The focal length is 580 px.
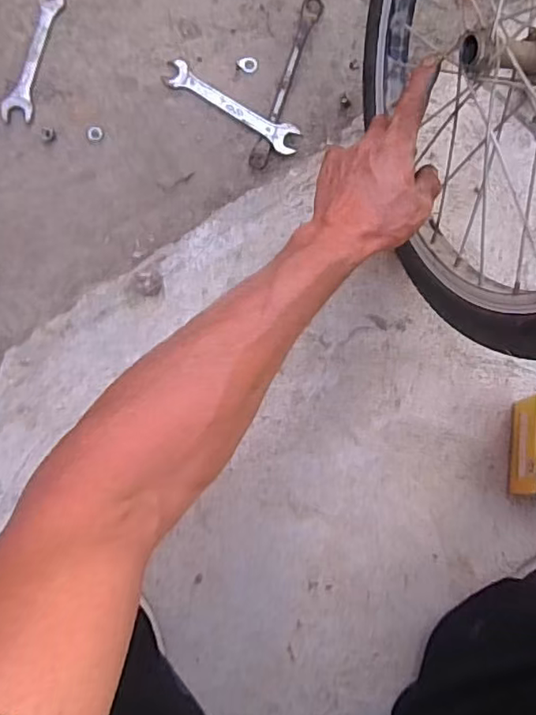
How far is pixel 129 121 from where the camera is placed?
2.277 feet

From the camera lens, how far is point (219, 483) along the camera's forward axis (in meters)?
0.643

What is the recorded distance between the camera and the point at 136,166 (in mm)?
700

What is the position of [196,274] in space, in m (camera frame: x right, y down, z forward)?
(-0.078, -0.100, 0.682)

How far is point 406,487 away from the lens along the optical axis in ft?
2.059

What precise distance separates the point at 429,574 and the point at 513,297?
322 millimetres

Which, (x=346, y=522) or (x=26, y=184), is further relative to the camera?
(x=26, y=184)

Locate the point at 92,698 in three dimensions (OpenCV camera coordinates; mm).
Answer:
(-68, 136, 276)

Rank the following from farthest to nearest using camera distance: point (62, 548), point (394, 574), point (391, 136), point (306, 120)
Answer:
1. point (306, 120)
2. point (394, 574)
3. point (391, 136)
4. point (62, 548)

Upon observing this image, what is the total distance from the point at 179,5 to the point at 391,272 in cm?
41.6

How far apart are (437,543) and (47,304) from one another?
507 millimetres

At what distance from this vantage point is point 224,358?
37.6 cm

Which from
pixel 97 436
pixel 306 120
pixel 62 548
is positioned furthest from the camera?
pixel 306 120

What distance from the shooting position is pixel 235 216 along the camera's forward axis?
692 mm

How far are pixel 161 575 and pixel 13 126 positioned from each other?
0.521 meters

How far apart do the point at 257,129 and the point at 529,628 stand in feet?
1.898

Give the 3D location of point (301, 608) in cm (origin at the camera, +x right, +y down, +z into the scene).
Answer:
(4.0, 24.7, 62.9)

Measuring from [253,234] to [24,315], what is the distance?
0.273 m

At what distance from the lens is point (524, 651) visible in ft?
1.550

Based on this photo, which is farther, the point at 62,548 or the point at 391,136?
the point at 391,136

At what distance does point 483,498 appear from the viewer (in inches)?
24.42

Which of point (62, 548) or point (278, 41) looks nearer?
point (62, 548)

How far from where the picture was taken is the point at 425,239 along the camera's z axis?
0.566m
